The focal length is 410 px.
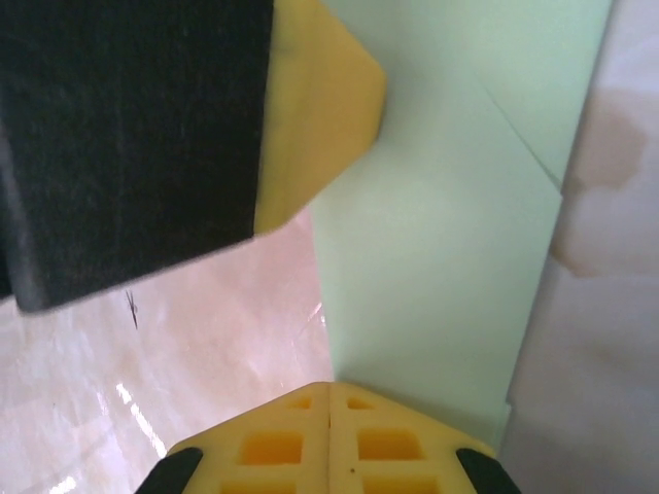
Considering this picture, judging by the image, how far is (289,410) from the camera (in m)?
0.077

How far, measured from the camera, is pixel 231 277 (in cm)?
11.4

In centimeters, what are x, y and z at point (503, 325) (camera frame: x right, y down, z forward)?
(3.1, 1.4, 7.3)

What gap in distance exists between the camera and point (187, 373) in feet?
0.413

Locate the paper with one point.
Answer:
(443, 238)

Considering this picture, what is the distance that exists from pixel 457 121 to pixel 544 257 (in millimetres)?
30

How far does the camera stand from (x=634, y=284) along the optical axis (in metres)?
0.065

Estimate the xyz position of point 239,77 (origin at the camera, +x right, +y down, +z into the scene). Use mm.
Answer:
(-9, -18, 41)

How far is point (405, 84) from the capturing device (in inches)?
3.27

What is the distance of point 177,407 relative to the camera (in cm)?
12.9

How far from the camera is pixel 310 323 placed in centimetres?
10.0

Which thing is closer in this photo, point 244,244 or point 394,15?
point 394,15

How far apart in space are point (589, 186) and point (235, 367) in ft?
0.314

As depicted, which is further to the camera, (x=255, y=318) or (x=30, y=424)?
(x=30, y=424)

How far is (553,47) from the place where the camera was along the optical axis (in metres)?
0.069

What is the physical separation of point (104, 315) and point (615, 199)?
0.526 feet

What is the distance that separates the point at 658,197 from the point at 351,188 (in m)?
0.053

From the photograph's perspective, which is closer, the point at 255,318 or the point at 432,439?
the point at 432,439
